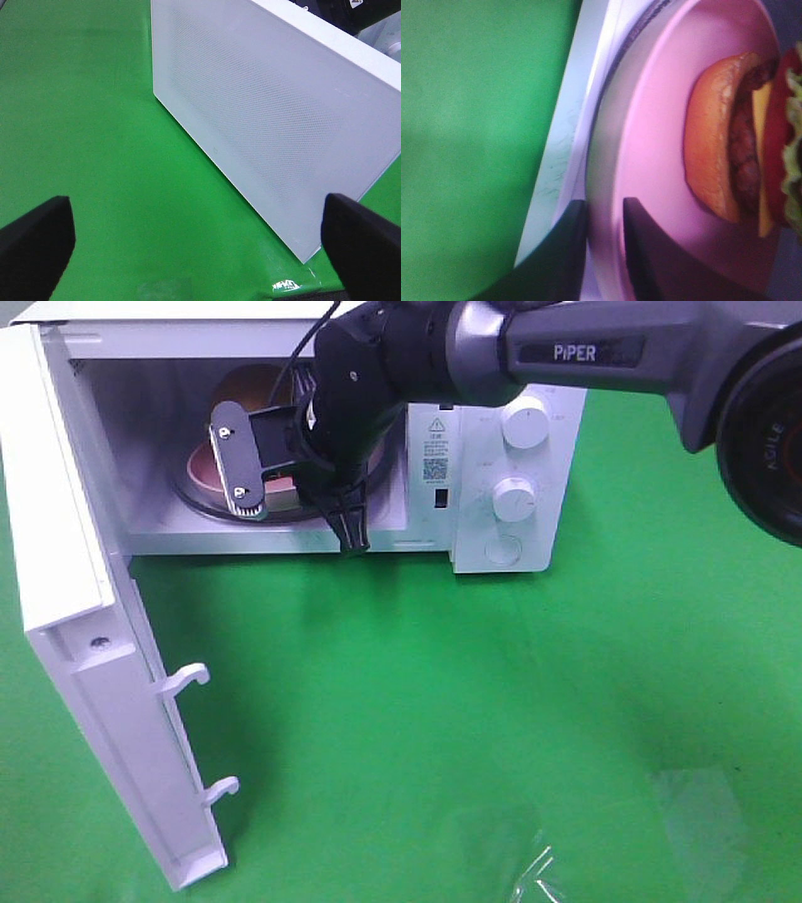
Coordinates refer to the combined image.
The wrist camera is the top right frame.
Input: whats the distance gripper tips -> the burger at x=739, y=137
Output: roughly 3.7 inches
